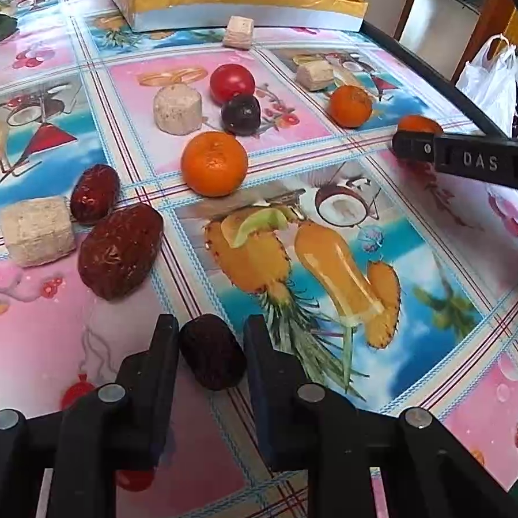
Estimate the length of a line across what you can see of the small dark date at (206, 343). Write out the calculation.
Physical size: about 2.8 cm
Edges: (192, 319), (232, 387)
Apparent size = sqrt((232 - 192)^2 + (387 - 319)^2) = 79 px
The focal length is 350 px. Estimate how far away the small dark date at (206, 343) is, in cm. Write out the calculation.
Depth = focal length * physical size / apparent size = 350 * 2.8 / 79 = 12.4 cm
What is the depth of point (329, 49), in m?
0.32
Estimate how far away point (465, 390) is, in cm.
12.1
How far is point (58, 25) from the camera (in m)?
0.31
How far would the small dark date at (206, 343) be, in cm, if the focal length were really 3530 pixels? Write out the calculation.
Depth = focal length * physical size / apparent size = 3530 * 2.8 / 79 = 125.1 cm
